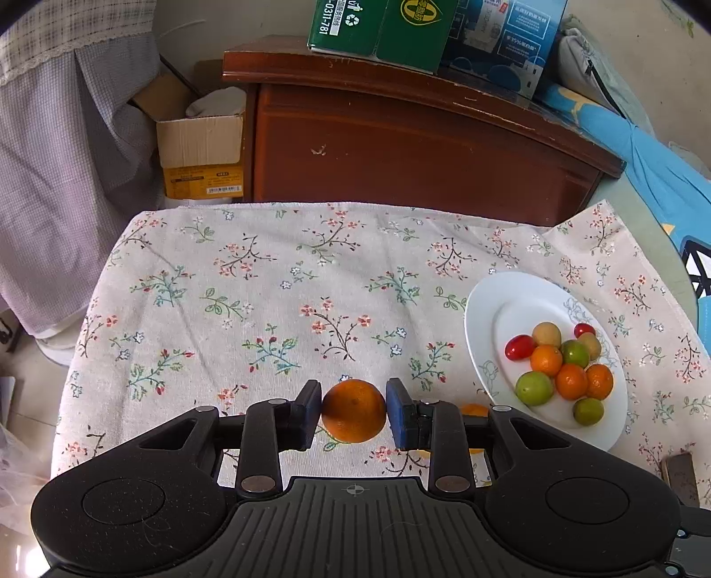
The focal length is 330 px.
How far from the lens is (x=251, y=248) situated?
29.4 cm

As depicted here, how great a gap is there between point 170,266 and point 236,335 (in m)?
0.10

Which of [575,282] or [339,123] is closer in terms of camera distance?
[339,123]

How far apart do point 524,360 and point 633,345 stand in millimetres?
210

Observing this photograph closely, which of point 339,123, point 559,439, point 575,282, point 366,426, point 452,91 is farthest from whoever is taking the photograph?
point 575,282

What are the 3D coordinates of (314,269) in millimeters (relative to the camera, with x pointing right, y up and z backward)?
(-37, 33, -289)

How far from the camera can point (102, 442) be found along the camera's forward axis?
0.15 meters

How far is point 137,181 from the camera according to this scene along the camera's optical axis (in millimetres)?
380

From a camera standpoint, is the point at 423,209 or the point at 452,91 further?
the point at 423,209

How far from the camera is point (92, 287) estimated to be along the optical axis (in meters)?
0.40

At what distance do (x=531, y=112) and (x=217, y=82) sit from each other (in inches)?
23.53

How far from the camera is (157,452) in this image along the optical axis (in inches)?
2.48

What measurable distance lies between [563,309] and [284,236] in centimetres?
30.6

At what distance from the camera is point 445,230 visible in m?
0.35

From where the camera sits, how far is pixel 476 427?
0.09 m

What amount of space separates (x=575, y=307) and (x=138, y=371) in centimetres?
42.2

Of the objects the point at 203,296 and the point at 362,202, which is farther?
the point at 362,202

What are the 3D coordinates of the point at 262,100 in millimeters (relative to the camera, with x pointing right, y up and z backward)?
(-85, 188, -252)

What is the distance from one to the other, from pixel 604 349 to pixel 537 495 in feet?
1.09

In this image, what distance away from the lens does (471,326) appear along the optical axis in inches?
10.32

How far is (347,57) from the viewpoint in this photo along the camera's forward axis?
0.22 metres

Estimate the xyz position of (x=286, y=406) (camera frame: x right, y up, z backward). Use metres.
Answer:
(-0.024, -0.034, -0.108)

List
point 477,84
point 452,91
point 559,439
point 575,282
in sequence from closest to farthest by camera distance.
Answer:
point 559,439, point 452,91, point 477,84, point 575,282
